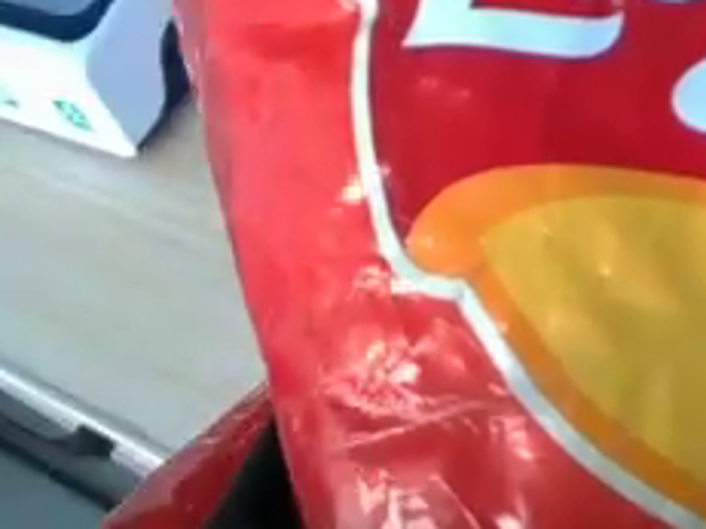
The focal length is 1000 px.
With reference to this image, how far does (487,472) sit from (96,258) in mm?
386

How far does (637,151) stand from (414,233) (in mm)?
15

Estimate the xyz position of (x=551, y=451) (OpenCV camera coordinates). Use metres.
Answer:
(0.013, 0.012, 0.065)

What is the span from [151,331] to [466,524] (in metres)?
0.35

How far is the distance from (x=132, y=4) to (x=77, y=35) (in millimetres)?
24

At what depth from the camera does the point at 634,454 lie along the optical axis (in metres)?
0.06

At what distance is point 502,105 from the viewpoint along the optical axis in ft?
0.21

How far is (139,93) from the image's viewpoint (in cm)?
43.9

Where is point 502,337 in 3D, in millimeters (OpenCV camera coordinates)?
(10, 5, 65)

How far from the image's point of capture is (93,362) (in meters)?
0.41

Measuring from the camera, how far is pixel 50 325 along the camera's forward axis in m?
0.43

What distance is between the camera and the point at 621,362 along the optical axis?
63 mm

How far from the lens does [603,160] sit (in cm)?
6.2

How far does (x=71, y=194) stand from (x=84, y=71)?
6.6 cm

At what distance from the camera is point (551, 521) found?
66mm

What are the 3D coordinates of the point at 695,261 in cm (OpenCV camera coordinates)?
(2.2, 0.0, 6.2)

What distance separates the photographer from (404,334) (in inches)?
2.67
